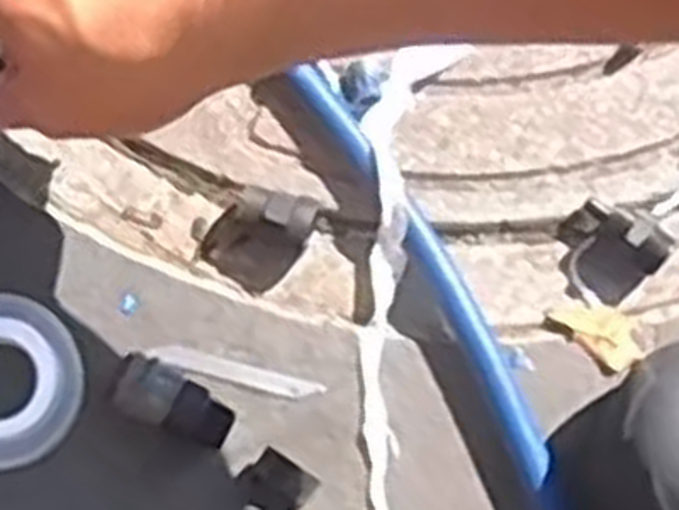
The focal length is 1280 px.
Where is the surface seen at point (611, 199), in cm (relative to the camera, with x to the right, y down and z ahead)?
(12.2, -2.6, 60.5)

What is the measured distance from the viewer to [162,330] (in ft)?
1.859

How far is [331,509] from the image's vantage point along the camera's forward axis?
55.8 cm

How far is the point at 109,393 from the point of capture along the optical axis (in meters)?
0.547

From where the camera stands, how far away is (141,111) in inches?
17.60

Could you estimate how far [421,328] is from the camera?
582mm

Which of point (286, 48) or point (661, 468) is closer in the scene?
point (286, 48)

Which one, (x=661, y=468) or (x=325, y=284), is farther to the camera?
(x=325, y=284)

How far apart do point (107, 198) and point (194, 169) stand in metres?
0.042

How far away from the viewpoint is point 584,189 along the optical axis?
1.989 ft

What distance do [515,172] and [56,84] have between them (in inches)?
9.49

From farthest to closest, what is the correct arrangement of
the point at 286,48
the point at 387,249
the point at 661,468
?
the point at 387,249, the point at 661,468, the point at 286,48

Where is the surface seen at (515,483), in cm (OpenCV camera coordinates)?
(7.3, 9.6, 57.0)

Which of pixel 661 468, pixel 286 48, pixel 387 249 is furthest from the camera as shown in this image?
pixel 387 249

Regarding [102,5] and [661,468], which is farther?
[661,468]

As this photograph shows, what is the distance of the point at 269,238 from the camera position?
22.61 inches

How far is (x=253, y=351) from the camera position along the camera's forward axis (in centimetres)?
57.2

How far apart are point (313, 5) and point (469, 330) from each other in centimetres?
21.4

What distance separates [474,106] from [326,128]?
7.1 centimetres

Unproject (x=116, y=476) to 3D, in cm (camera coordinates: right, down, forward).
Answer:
(-9.5, 9.5, 54.8)

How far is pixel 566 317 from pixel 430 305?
0.207 feet

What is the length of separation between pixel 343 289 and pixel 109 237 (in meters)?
0.109

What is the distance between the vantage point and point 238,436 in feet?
1.841
